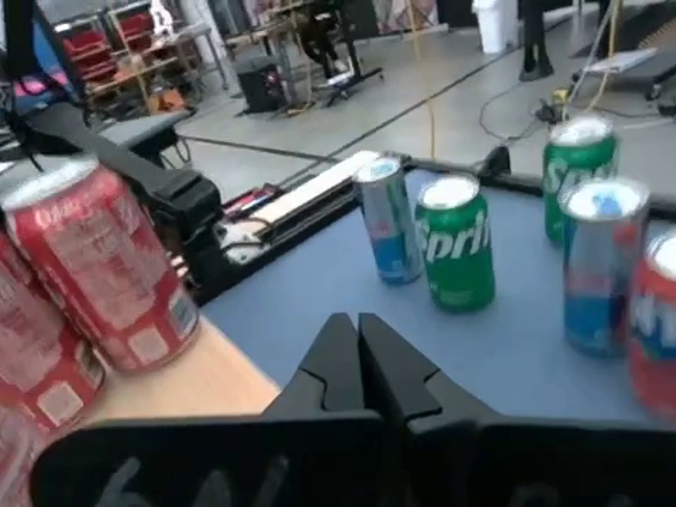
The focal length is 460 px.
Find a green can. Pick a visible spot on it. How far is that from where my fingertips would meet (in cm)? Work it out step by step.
Where the fingertips would meet: pixel (357, 335), depth ≈ 10.9 cm
Green can: pixel (451, 209), depth ≈ 39.1 cm
Ahead = object depth − fingertip depth = 39.1 − 10.9 = 28.2 cm
Right of the fingertips ≈ 10.8 cm
Down from the fingertips ≈ -6.0 cm
Distance = √(ahead² + right² + down²) = √(28.2² + 10.8² + (-6.0)²) = 30.8 cm
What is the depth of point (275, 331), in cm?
51.6
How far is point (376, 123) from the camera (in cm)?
380.6
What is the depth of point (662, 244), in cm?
26.5
